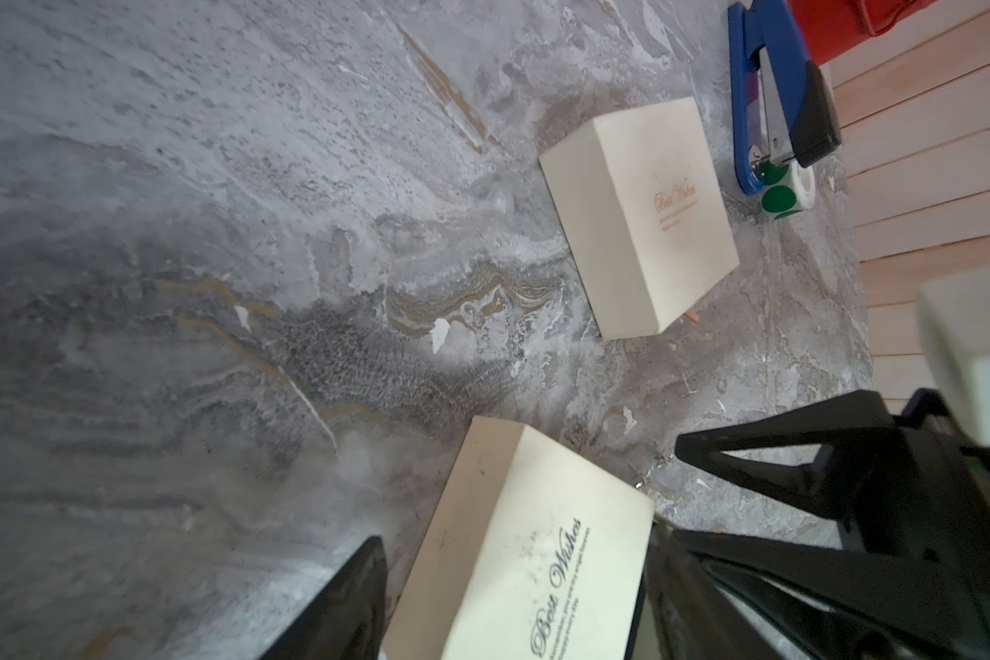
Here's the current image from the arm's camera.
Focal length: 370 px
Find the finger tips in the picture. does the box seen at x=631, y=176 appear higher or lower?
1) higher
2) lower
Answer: 1
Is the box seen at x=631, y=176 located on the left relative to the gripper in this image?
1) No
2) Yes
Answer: 1
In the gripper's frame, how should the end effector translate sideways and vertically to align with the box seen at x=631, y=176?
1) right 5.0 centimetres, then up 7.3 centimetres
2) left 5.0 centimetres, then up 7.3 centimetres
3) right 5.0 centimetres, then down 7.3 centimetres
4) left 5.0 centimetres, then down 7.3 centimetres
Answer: 1
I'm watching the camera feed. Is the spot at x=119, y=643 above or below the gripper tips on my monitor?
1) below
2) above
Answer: 1
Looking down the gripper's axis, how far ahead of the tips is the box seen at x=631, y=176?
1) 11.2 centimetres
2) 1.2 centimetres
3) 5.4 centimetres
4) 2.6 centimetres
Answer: 1
